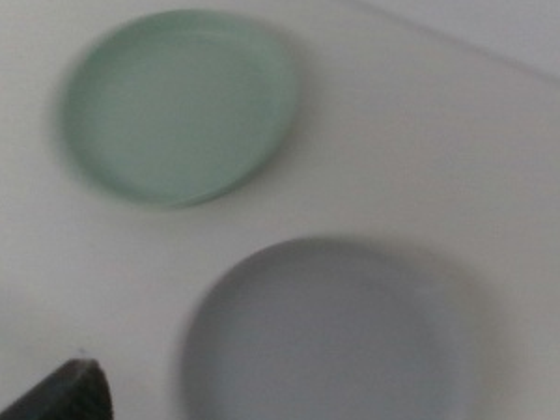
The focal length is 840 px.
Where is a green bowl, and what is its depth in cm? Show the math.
Pixel: (180, 105)
Edge pixels: (60, 108), (297, 108)
Apparent size = 297 − 60 = 237 px
True size ≈ 19.0 cm
Distance from the camera = focal length × true size / apparent size = 840 × 19.0 / 237 = 67.3 cm
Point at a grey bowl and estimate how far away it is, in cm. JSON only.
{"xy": [325, 368], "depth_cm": 52.7}
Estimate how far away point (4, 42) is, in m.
0.725
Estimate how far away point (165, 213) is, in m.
0.610
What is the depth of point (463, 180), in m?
0.593
